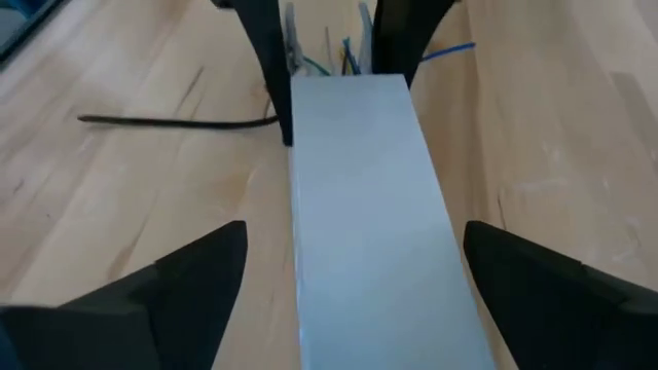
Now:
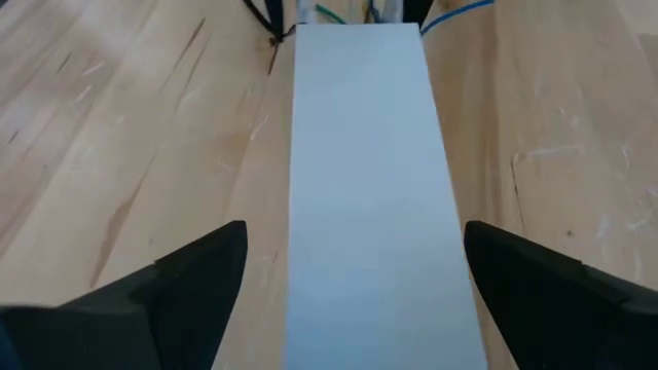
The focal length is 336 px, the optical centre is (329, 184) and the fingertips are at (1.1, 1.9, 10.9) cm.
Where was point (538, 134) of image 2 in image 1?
[522, 169]
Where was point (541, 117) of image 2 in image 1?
[524, 153]
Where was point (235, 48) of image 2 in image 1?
[233, 93]
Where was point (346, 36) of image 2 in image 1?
[339, 87]
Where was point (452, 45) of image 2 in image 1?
[437, 86]
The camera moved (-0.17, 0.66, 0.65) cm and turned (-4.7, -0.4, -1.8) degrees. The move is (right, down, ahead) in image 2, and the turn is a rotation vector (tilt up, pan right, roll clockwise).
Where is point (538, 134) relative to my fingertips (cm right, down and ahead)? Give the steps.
In image 1: (522, 169)
Lens distortion: small, but the point shifts too little to triangulate reliably
Estimated depth: about 17.2 cm
Right of the camera = (x - centre x) * depth / focal length = (538 - 329) * 17.2 / 336 = 10.7 cm
Down from the camera = (y - centre y) * depth / focal length = (134 - 184) * 17.2 / 336 = -2.6 cm
From the fingertips = (right, down, depth) - fingertips = (10.7, -2.6, 17.2) - (1.1, 1.9, 10.9) = (9.6, -4.5, 6.3) cm
Would closing now pinch that exact spot? no
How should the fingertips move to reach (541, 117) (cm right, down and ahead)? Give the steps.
In image 1: (524, 153)
Lens distortion: small
Without the rotation = (524, 153) rotated by (4.7, 0.4, 1.8) degrees = (531, 131)
Shift in y = 131 - 117 = 14 px
Pixels from centre = 131 - 184 = -53 px
Depth = (focal length * move down - pixels from centre * move ahead) / shift = (336 * 0.66 - (-53) * 0.65) / 14 = (221.76 - (-34.45)) / 14 = 256.21 / 14 = 18.3 cm
Right of the camera: about 11.7 cm
Down from the camera: about -3.7 cm
From the fingertips = (right, down, depth) - fingertips = (11.7, -3.7, 18.3) - (1.1, 1.9, 10.9) = (10.6, -5.6, 7.4) cm
Would closing now pinch that exact spot? no
